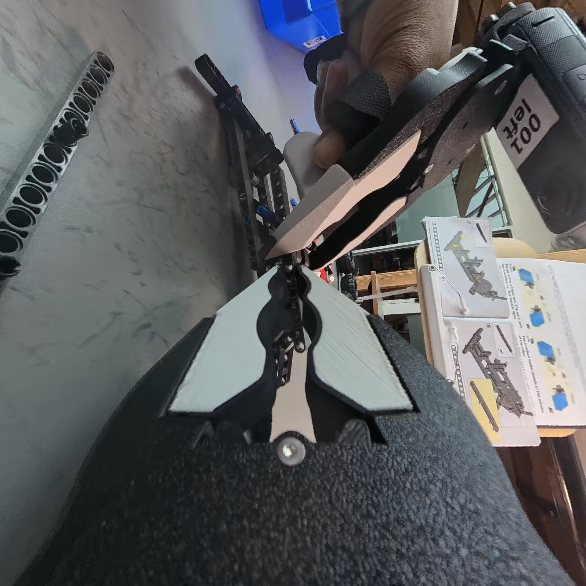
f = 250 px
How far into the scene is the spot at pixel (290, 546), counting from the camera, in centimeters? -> 4.0
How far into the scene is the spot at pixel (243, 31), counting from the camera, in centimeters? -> 21.8
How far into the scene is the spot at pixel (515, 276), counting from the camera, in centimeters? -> 44.8
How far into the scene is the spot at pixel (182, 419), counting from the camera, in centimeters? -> 6.2
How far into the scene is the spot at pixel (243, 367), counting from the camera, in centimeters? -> 7.5
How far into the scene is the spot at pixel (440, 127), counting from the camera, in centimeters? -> 12.5
